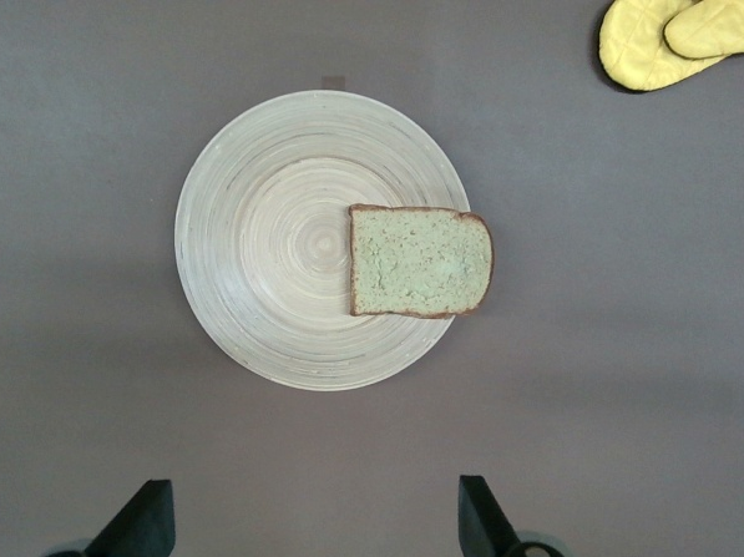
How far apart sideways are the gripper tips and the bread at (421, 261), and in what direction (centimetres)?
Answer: 8.2 cm to the right, more or less.
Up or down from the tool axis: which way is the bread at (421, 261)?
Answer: Go up.
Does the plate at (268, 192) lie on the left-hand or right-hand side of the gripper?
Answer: It's left for the plate at (268, 192).
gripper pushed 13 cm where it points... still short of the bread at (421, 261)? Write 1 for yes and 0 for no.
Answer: 1
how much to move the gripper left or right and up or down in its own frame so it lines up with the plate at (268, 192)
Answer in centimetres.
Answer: Move the gripper 7.4 cm to the left and 14.8 cm up.
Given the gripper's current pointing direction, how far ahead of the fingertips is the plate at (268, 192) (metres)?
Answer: That'd be 0.351 m.
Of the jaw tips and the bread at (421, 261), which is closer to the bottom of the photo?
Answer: The jaw tips are nearer the bottom of the photo than the bread at (421, 261).
